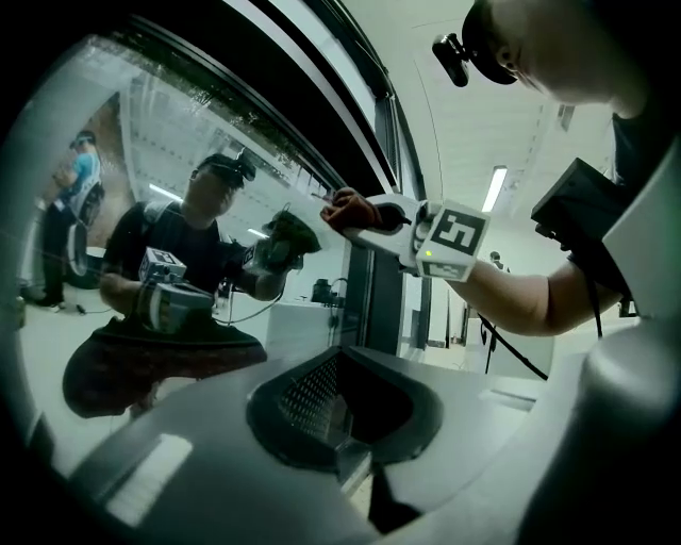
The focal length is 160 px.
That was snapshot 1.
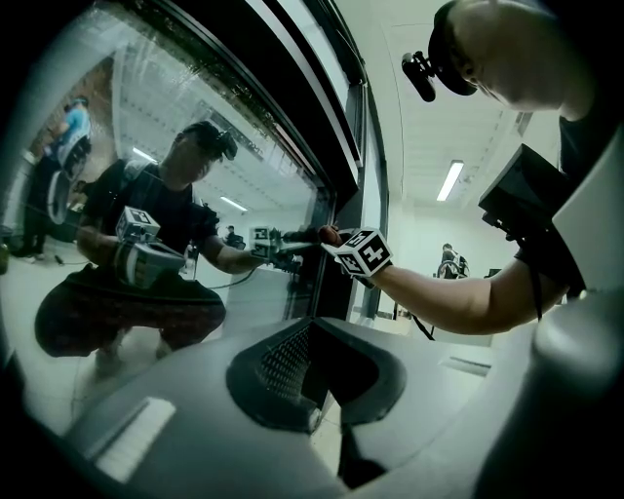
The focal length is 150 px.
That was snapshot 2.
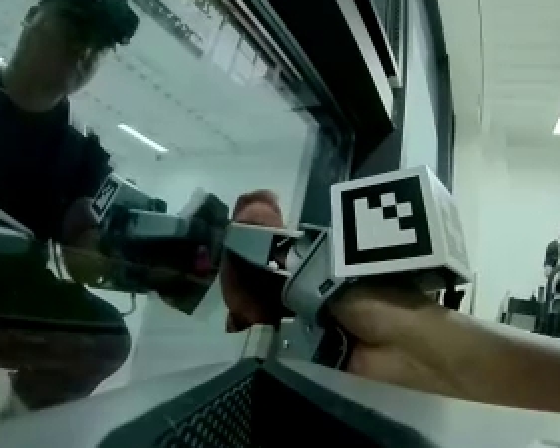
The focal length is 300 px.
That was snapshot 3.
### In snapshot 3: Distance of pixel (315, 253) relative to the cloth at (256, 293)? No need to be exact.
84 mm

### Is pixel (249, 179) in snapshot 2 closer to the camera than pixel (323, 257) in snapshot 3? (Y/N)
N

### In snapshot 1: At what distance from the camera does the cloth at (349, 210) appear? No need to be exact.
216 mm

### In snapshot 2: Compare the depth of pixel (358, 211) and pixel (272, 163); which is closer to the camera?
pixel (272, 163)

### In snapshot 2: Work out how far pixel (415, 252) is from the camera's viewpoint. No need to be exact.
2757 mm

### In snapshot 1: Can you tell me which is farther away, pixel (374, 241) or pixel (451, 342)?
pixel (451, 342)

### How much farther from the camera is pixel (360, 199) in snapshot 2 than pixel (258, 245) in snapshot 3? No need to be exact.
262 mm

